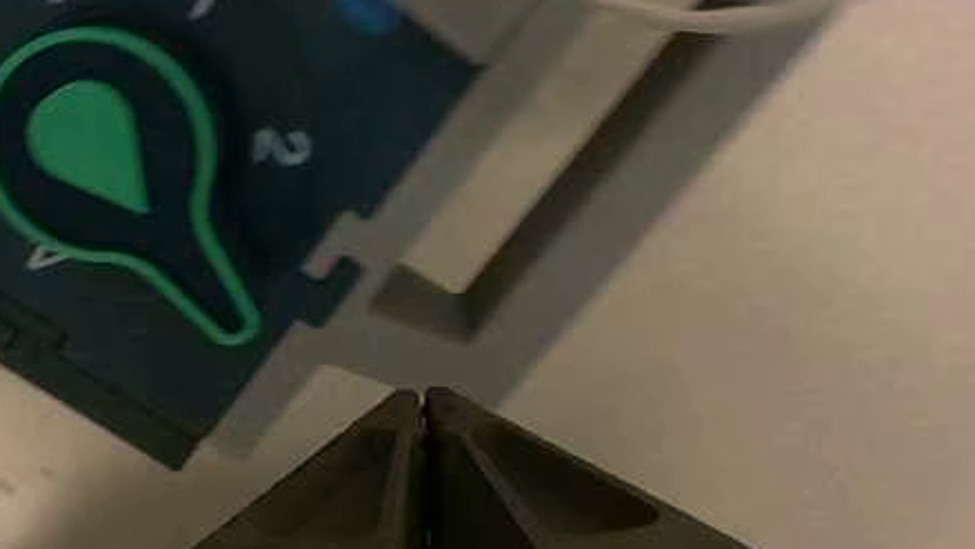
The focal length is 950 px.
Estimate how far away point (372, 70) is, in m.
0.181
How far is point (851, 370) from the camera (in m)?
0.293
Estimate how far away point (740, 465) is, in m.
0.306
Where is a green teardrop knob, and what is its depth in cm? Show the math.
Location: (103, 158)
Endpoints: (93, 262), (195, 80)
Span in the image = sqrt((195 - 93)**2 + (262 - 80)**2) = 209 px
Actual span ~ 3.9 cm
Distance = focal length * actual span / span in the image = 950 * 3.9 / 209 = 17.7 cm
